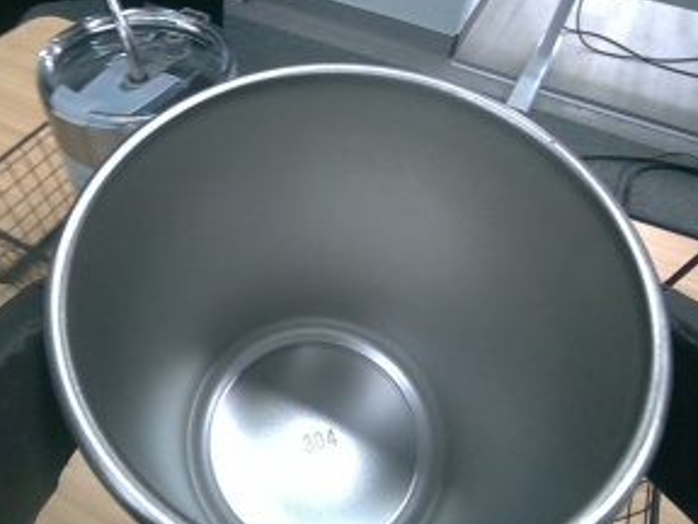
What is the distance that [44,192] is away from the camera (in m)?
0.383

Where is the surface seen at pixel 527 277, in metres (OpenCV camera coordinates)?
(0.029, 0.003, 0.090)

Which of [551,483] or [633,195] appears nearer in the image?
[551,483]

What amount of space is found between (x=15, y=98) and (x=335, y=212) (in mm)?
487

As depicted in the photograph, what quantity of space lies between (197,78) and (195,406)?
0.173 metres

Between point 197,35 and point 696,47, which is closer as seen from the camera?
point 197,35

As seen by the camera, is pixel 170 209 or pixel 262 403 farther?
pixel 262 403

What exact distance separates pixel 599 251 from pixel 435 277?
3.0 cm

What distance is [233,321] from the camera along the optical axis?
0.106 m

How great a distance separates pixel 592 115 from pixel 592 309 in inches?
71.48

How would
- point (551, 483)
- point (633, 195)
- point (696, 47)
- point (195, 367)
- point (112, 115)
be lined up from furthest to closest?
point (696, 47)
point (633, 195)
point (112, 115)
point (195, 367)
point (551, 483)

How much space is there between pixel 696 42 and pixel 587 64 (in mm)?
497

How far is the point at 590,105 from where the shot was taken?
1.711m

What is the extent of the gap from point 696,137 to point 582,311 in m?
1.900

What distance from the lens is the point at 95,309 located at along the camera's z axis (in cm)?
7.1

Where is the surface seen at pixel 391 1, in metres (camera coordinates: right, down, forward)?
(0.137, -0.869, 1.772)

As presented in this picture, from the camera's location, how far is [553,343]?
87 mm

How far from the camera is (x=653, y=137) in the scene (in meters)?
1.655

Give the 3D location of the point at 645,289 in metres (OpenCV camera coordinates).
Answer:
(0.039, 0.004, 0.073)

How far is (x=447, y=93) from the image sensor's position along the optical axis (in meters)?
0.086

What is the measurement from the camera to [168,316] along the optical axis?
89 mm

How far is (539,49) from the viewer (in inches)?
69.54

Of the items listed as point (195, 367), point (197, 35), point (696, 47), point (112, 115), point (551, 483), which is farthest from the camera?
point (696, 47)
